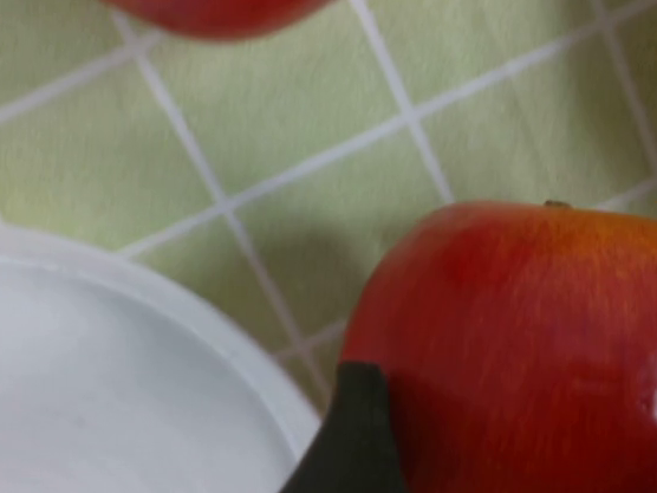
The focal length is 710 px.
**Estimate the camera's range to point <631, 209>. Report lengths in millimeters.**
170 mm

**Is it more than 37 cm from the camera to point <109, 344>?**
no

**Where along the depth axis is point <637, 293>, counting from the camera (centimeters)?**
9.6 cm

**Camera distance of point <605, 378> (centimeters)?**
9.1 cm

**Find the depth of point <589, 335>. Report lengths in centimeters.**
9.4 cm

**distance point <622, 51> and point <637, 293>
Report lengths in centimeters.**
8.6 cm

